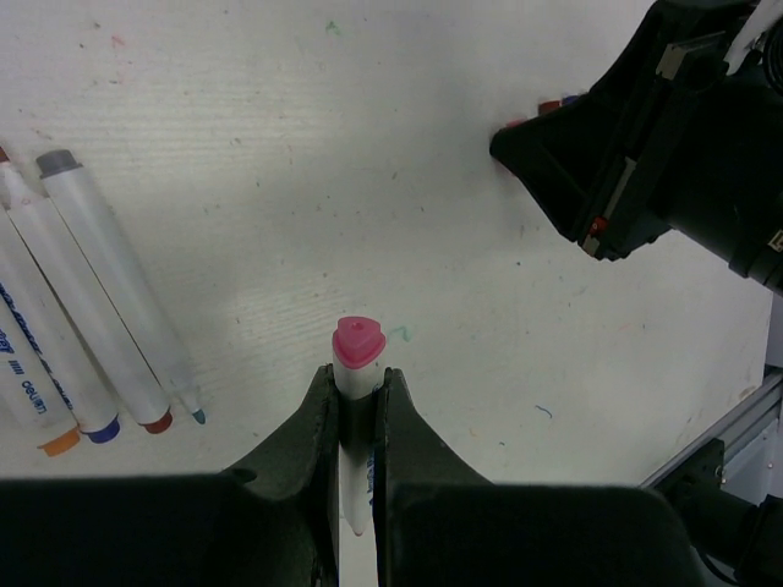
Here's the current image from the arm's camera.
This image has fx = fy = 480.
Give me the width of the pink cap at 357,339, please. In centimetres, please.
1.2
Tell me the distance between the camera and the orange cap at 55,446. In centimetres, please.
16.2
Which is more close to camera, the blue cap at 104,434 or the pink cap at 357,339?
pink cap
